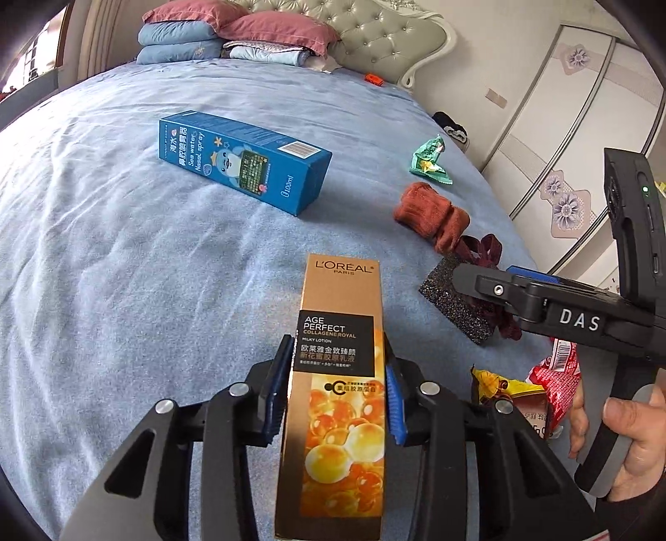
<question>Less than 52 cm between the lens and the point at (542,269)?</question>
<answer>no</answer>
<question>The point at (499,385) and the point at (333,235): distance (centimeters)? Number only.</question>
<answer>16.6</answer>
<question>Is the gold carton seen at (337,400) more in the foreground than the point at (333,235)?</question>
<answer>yes</answer>
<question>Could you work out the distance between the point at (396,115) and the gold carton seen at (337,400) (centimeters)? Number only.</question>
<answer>78.9</answer>
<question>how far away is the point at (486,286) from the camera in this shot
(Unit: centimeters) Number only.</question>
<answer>12.9</answer>
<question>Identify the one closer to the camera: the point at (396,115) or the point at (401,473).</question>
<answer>point at (401,473)</answer>
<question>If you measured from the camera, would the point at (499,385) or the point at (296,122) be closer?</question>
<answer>point at (499,385)</answer>
